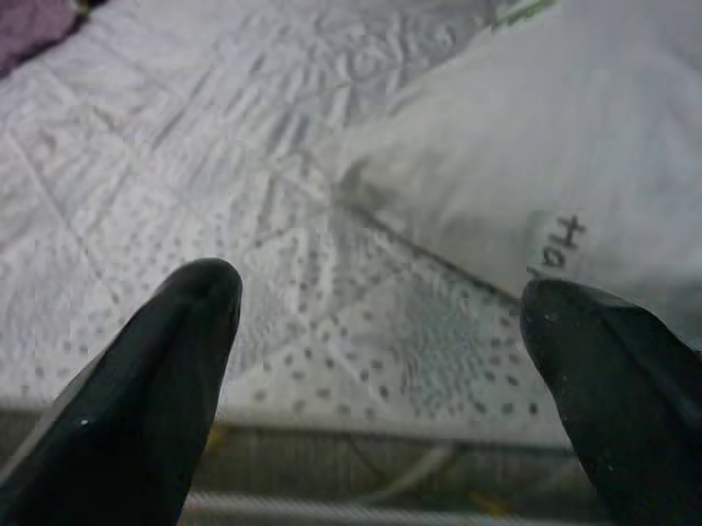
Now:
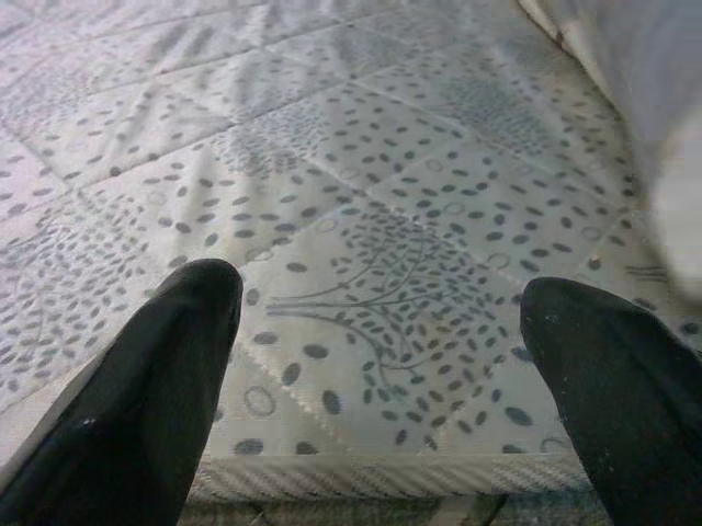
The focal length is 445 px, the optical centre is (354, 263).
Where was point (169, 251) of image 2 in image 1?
[296, 301]
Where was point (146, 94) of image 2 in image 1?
[270, 181]
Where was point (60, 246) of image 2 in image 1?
hidden
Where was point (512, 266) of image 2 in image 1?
[494, 321]
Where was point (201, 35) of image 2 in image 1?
[301, 124]
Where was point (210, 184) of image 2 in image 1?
[316, 256]
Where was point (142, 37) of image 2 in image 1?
[261, 126]
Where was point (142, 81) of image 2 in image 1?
[265, 168]
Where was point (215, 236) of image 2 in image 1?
[321, 292]
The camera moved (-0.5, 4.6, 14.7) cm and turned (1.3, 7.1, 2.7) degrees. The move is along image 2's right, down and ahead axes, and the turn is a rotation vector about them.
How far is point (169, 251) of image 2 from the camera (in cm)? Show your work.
Match in image 1: (296, 301)
Lens distortion: small
Corrected for the turn = (296, 301) rotated by (-1.3, -7.1, -2.7) degrees = (241, 316)
Shift in x = 241 − 169 = 72 px
Pixels from centre = 241 − 354 = -113 px
Depth = (focal length × move right − pixels from centre × move ahead) ÷ shift = (445 × (-0.5) − (-113) × 14.7) ÷ 72 = (-222.5 − (-1661.1)) ÷ 72 = 1438.6 ÷ 72 = 20.0 cm
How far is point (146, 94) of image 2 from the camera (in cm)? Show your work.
Match in image 1: (270, 181)
Lens distortion: small
Corrected for the turn = (270, 181) rotated by (-1.3, -7.1, -2.7) degrees = (208, 194)
Shift in y = 194 − 94 = 100 px
Pixels from centre = 194 − 263 = -69 px
Depth = (focal length × move down − pixels from centre × move ahead) ÷ shift = (445 × 4.6 − (-69) × 14.7) ÷ 100 = (2047 − (-1014.3)) ÷ 100 = 3061.3 ÷ 100 = 30.6 cm
